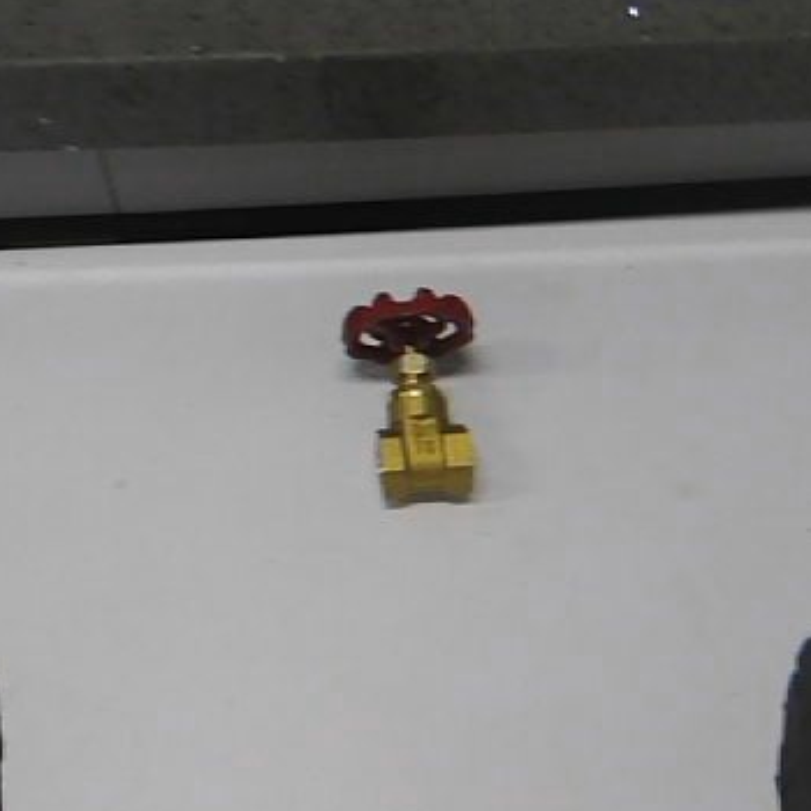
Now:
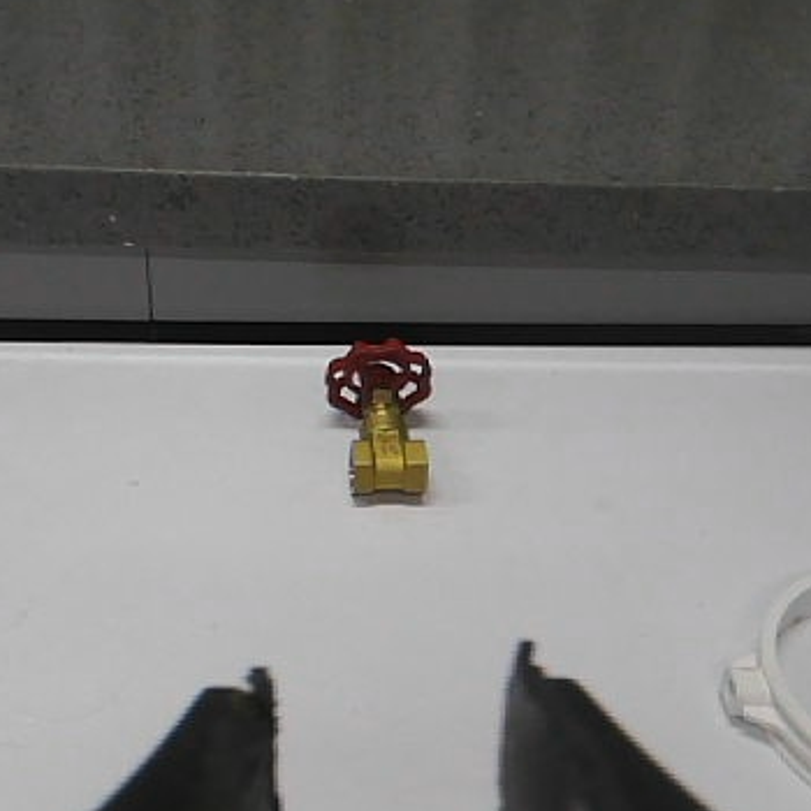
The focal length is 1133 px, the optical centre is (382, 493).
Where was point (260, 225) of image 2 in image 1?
[243, 117]
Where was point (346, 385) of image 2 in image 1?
[367, 333]
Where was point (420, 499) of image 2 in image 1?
[465, 498]
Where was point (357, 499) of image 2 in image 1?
[388, 500]
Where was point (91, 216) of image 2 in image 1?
[17, 120]
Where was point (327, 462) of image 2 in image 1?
[348, 437]
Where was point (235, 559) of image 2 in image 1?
[239, 605]
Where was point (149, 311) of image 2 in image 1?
[114, 204]
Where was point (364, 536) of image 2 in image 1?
[394, 559]
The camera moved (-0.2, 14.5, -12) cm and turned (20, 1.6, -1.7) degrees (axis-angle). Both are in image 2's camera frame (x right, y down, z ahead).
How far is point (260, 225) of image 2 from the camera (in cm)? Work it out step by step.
In image 1: (243, 117)
Lens distortion: small
Corrected for the turn = (243, 117) rotated by (-20, -1.6, 1.7) degrees = (223, 521)
Shift in y = 521 - 225 = 296 px
Pixels from centre = 521 - 493 = 28 px
Depth = (focal length * move down - pixels from centre * move ahead) / shift = (1133 * 14.5 - 28 * (-12)) / 296 = (16428.5 - (-336)) / 296 = 16764.5 / 296 = 56.6 cm
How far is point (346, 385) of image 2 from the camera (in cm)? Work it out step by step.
In image 1: (367, 333)
Lens distortion: small
Corrected for the turn = (367, 333) rotated by (-20, -1.6, 1.7) degrees = (333, 732)
Shift in y = 732 - 385 = 347 px
Pixels from centre = 732 - 493 = 239 px
Depth = (focal length * move down - pixels from centre * move ahead) / shift = (1133 * 14.5 - 239 * (-12)) / 347 = (16428.5 - (-2868)) / 347 = 19296.5 / 347 = 55.6 cm
